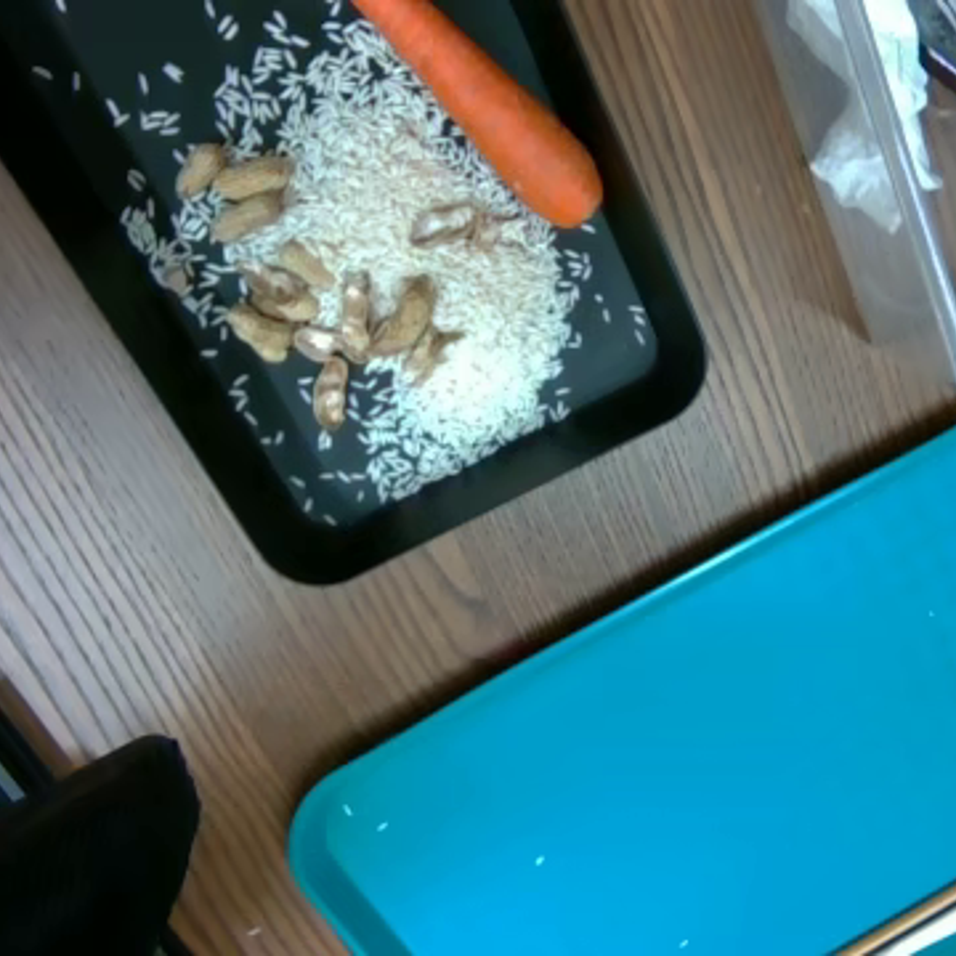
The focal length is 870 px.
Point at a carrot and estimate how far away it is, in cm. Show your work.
Pixel: (524, 142)
Endpoints: (458, 122), (510, 77)
Apparent size = sqrt((510 - 458)**2 + (122 - 77)**2) = 69 px
Physical size ~ 2.4 cm
Distance = focal length * physical size / apparent size = 870 * 2.4 / 69 = 30.3 cm
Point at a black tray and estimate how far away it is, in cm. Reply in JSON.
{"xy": [322, 527], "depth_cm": 35.9}
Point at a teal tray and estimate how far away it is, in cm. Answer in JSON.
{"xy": [718, 784], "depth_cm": 43.2}
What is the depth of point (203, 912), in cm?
40.4
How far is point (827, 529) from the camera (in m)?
0.40
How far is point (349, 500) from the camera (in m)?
0.36
